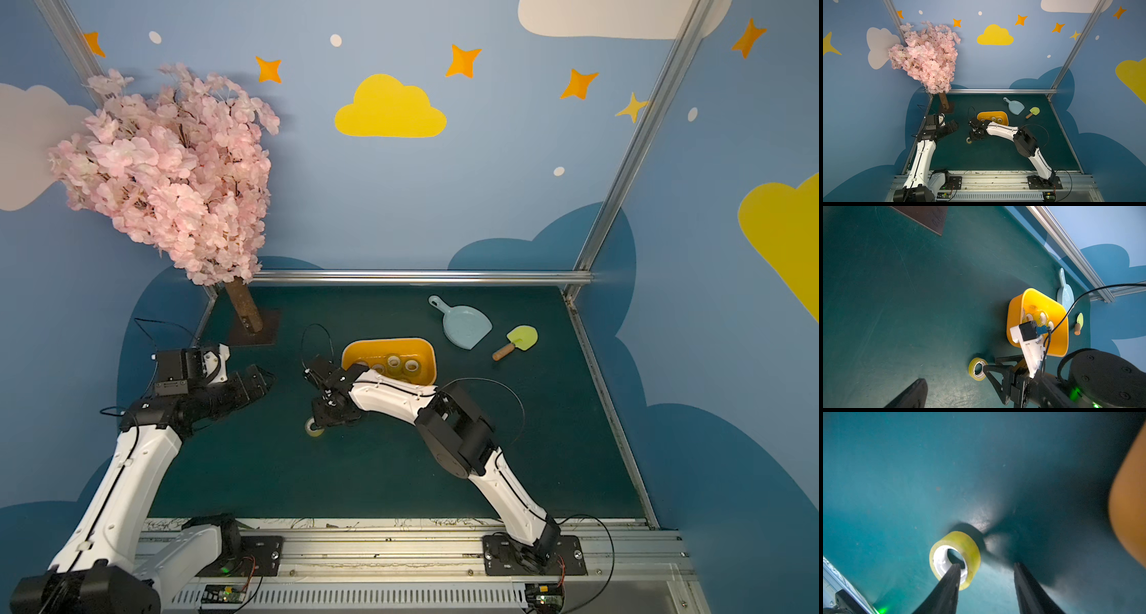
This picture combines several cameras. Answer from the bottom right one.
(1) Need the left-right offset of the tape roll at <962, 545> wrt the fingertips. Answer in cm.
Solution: Left: 1.8 centimetres
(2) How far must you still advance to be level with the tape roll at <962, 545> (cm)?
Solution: ~0.8 centimetres
